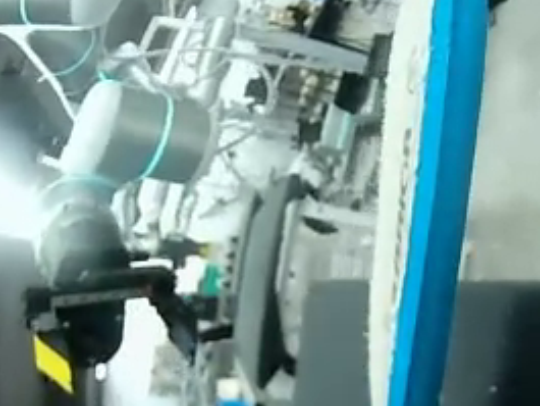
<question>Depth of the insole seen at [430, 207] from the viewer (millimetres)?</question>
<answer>Roughly 65 millimetres.</answer>
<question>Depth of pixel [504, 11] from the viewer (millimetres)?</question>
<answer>Roughly 1699 millimetres.</answer>
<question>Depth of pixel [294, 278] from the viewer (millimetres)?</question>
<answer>Roughly 1453 millimetres.</answer>
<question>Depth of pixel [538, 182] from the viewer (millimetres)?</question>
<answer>Roughly 1191 millimetres.</answer>
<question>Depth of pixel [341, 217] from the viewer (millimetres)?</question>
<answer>Roughly 1468 millimetres.</answer>
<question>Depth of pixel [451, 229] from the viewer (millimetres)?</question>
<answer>Roughly 66 millimetres.</answer>
